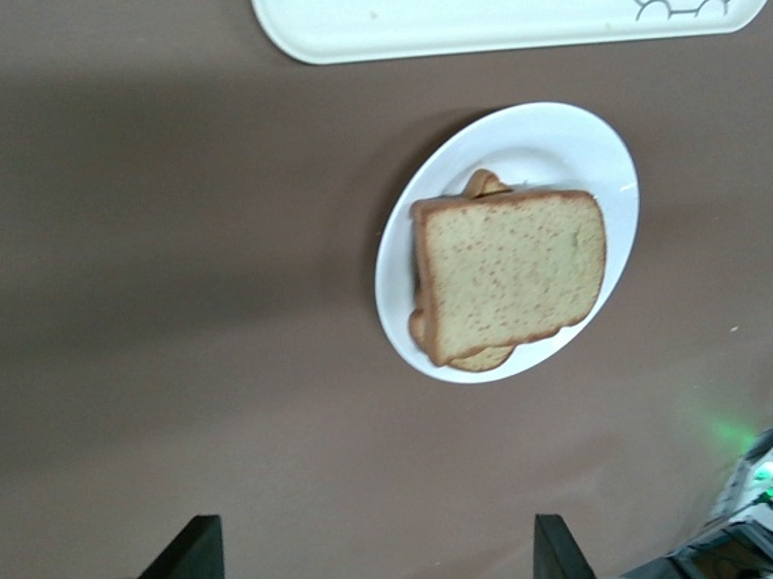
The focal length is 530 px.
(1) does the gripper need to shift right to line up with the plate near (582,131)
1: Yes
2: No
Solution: 1
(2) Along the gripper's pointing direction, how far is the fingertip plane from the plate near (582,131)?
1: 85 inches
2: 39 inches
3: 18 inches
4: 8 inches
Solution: 4
